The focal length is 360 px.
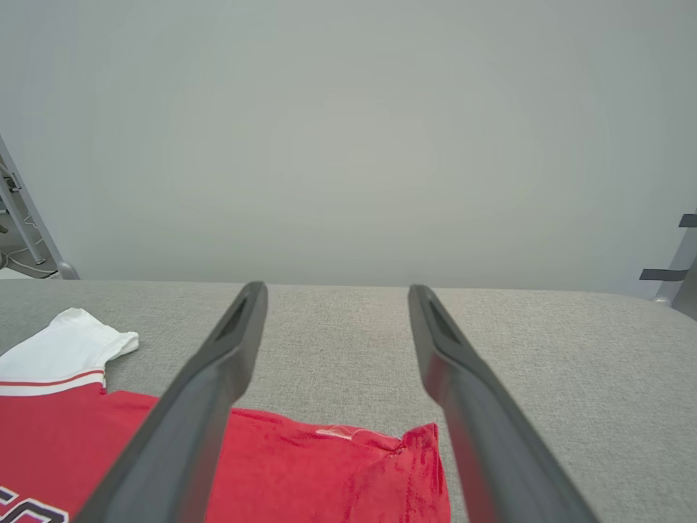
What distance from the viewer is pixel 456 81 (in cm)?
47.0

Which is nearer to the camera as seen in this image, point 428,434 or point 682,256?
point 428,434

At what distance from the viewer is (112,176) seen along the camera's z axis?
622 mm

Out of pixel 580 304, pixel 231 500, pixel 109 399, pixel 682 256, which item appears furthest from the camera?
pixel 682 256

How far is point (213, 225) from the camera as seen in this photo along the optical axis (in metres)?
0.644

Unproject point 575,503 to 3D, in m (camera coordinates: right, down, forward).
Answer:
(0.034, 0.036, 0.054)

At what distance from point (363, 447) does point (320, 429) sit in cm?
3.3

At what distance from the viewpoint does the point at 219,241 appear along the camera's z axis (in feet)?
2.165

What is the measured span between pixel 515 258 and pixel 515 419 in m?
0.577

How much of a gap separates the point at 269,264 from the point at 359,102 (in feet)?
1.080

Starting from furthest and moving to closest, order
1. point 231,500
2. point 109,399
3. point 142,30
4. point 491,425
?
point 142,30, point 109,399, point 231,500, point 491,425

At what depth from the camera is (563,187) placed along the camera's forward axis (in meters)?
0.525

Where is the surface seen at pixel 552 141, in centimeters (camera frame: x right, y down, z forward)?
(27.4, -16.2, 49.5)

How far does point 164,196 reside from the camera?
62.6 centimetres

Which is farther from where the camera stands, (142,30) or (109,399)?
(142,30)

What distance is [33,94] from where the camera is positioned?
555 millimetres

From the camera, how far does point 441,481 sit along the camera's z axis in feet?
0.721

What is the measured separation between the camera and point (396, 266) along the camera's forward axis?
2.067ft

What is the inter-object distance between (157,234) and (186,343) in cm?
42.1

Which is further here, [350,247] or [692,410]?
[350,247]

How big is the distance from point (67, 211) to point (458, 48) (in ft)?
2.540

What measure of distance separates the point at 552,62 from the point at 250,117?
407mm

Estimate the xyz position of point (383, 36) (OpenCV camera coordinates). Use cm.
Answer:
(4.4, -28.6, 45.2)
